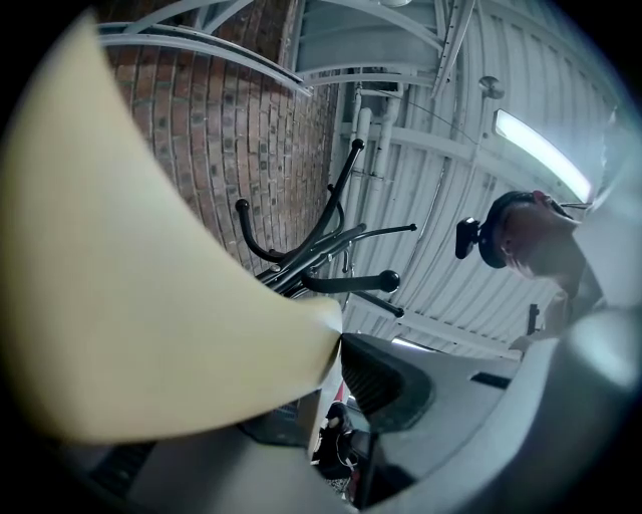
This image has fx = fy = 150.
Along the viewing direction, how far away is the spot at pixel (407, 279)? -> Approximately 174.7 cm.
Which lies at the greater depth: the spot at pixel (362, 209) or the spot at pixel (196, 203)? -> I'd go with the spot at pixel (362, 209).
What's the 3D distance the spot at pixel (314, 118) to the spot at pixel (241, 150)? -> The distance is about 62.3 cm.
